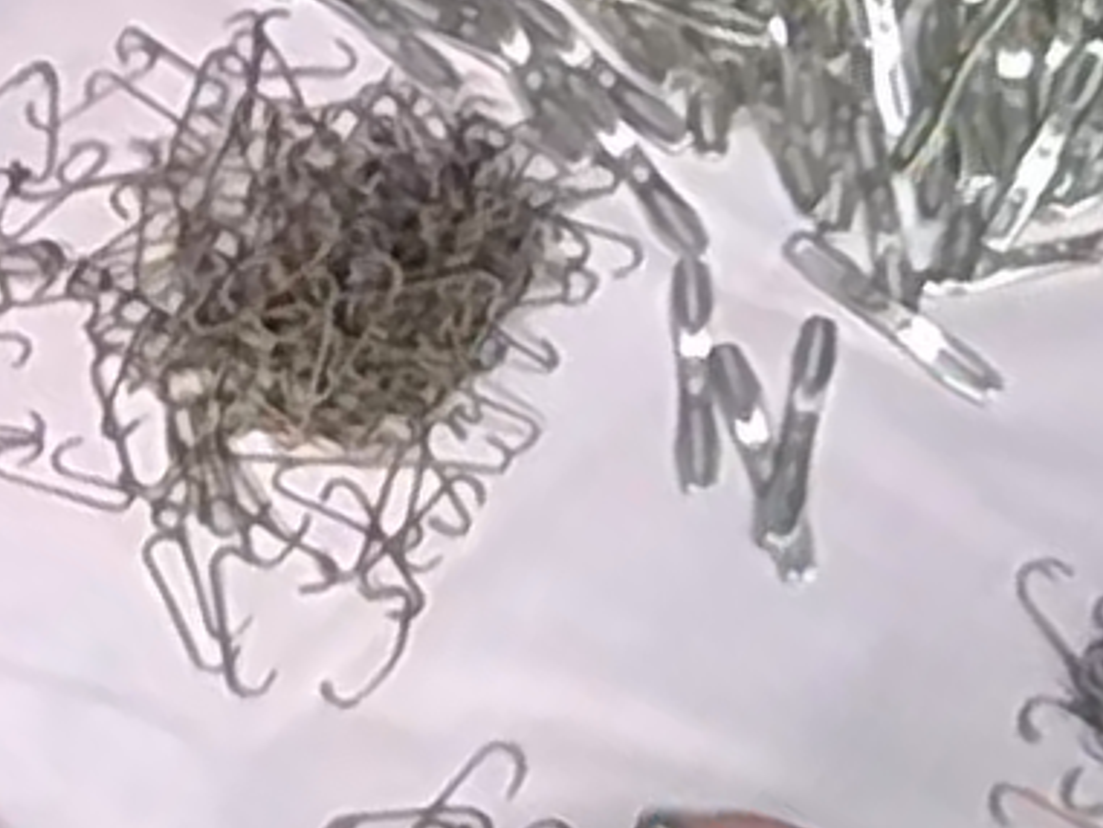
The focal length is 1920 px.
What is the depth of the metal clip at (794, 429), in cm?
51.4
